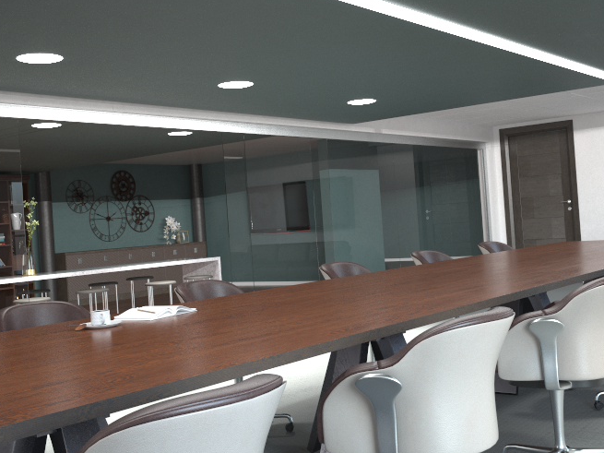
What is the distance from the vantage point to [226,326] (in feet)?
8.68

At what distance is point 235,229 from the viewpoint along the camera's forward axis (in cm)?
732

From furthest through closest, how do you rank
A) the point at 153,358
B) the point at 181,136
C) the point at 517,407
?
the point at 181,136 → the point at 517,407 → the point at 153,358

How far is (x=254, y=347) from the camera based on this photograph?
214 cm

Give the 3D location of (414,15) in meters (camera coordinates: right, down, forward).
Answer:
(0.56, -1.05, 4.05)

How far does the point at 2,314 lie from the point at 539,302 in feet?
9.44

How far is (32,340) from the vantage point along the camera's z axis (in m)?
2.61

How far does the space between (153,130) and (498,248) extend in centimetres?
351

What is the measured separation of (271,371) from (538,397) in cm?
201

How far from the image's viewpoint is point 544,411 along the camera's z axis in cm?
411

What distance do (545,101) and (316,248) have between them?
3.12 meters

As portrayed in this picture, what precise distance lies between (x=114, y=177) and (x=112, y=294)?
199cm

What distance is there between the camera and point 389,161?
370 inches

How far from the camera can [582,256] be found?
16.1 feet

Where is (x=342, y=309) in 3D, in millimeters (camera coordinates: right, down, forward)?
(144, 294, 2902)

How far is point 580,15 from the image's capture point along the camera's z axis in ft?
14.3

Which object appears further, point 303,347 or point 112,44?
point 112,44

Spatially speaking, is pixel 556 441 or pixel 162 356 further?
pixel 556 441

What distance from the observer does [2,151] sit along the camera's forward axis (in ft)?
18.2

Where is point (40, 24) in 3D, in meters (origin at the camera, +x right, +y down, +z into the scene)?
(-1.23, -0.95, 3.82)

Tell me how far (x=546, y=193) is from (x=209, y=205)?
20.7 feet

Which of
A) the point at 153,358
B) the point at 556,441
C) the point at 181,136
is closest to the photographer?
the point at 153,358

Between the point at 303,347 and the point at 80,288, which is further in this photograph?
the point at 80,288
